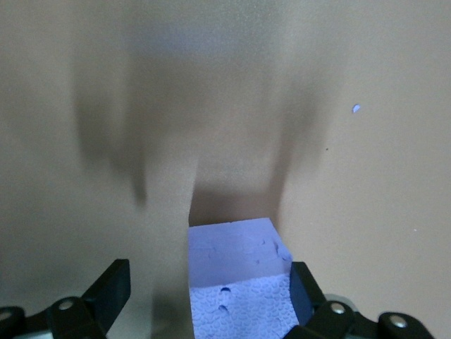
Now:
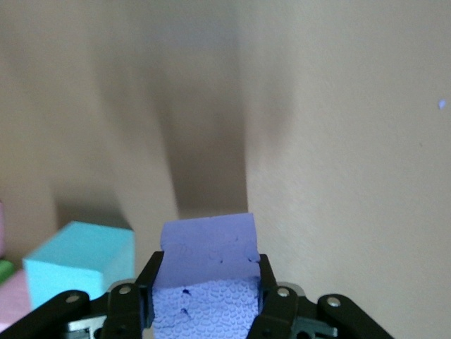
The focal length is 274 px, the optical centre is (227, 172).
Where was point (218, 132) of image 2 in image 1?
[95, 71]
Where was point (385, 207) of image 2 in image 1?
[281, 211]
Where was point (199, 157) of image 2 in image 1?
[65, 99]
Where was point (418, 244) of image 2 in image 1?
[306, 257]
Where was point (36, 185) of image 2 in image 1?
out of view
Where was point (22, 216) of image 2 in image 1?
out of view
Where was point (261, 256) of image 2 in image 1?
on the gripper
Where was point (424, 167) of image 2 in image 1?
[329, 174]
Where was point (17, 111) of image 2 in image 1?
out of view
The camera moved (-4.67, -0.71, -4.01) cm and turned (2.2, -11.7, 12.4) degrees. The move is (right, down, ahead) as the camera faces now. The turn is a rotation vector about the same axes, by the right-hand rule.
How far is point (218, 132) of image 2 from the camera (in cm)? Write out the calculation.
In image 1: (95, 71)
Lens distortion: small
With the camera's turn undone = (95, 71) rotated by (-2.2, 11.7, -12.4) degrees = (144, 112)
Disparity in x = 144 − 218 = -74 px
Pixels from centre = 144 − 227 = -83 px
Depth = (focal length × move right − pixels from centre × move ahead) / disparity = (274 × (-4.67) − (-83) × (-4.01)) / (-74) = (-1279.58 − 332.83) / (-74) = -1612.41 / (-74) = 21.8 cm
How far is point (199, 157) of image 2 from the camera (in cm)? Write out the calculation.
In image 1: (65, 99)
Lens distortion: small
With the camera's turn undone = (65, 99) rotated by (-2.2, 11.7, -12.4) degrees = (124, 143)
Disparity in x = 124 − 199 = -75 px
Pixels from centre = 124 − 227 = -103 px
Depth = (focal length × move right − pixels from centre × move ahead) / disparity = (274 × (-4.67) − (-103) × (-4.01)) / (-75) = (-1279.58 − 413.03) / (-75) = -1692.61 / (-75) = 22.6 cm
